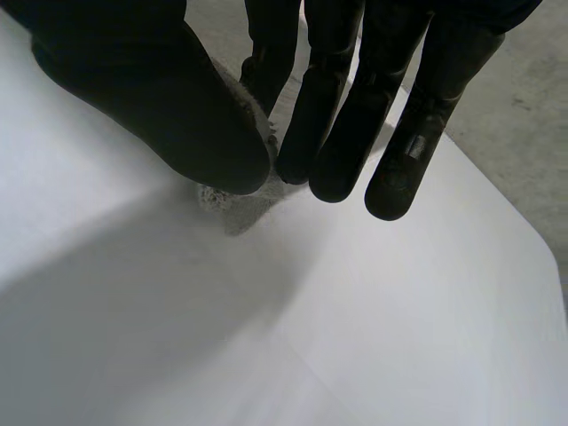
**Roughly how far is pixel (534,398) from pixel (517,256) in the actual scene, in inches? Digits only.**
8.8

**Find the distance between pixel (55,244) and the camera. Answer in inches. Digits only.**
5.9

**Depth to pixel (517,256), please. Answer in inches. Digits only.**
18.6

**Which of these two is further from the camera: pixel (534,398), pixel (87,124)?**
pixel (534,398)

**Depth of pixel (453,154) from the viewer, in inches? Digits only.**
22.2

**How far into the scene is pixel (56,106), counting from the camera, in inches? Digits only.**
7.5

